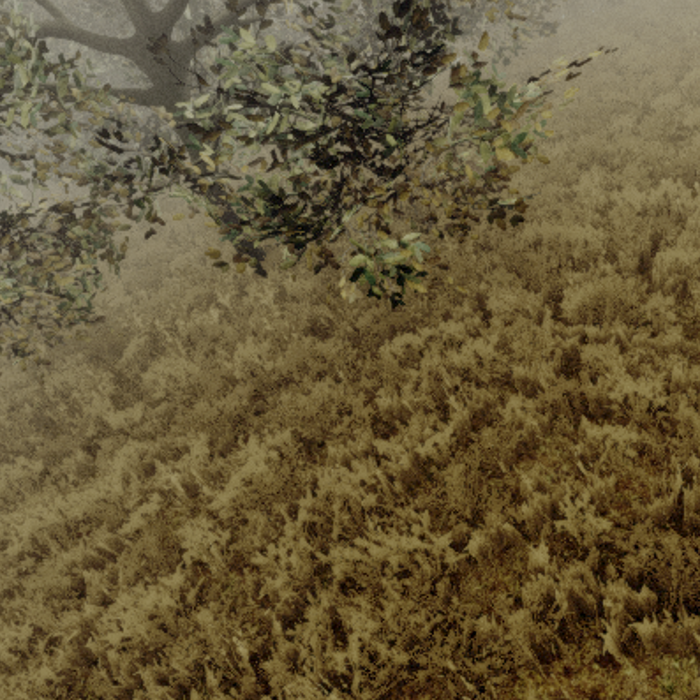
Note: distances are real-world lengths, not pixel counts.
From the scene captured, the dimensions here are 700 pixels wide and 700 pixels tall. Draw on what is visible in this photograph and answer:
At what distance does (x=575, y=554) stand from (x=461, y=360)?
227 cm

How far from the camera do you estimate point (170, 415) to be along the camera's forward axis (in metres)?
8.05

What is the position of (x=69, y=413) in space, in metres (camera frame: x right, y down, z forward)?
(-3.55, 0.75, 8.06)

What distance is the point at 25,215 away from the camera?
7.78 meters

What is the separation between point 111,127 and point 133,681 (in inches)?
226

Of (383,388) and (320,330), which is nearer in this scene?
(383,388)

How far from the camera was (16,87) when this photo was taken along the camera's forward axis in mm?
4559

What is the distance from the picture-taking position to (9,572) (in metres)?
6.33

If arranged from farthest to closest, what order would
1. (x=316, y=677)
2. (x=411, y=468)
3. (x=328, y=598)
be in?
(x=411, y=468) → (x=328, y=598) → (x=316, y=677)

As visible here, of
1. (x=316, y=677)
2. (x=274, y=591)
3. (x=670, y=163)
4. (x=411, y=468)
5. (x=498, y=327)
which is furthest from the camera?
(x=670, y=163)

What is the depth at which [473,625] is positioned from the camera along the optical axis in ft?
14.1

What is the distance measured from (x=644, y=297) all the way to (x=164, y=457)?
598cm

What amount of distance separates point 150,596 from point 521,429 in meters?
3.33

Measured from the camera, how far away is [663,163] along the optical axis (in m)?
7.57

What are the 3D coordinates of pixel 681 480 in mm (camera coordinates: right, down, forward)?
(2418, 943, 3958)

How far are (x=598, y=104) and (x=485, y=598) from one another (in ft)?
30.3

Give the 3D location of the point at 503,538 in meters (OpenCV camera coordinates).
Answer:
(1.25, 1.48, 4.59)

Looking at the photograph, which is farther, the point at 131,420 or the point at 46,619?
the point at 131,420

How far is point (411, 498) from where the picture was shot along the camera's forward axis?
209 inches

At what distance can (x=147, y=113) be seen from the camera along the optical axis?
21.2m

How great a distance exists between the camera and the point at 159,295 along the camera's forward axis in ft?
36.9

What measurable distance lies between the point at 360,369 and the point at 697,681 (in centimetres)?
459

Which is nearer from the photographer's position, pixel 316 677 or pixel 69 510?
pixel 316 677
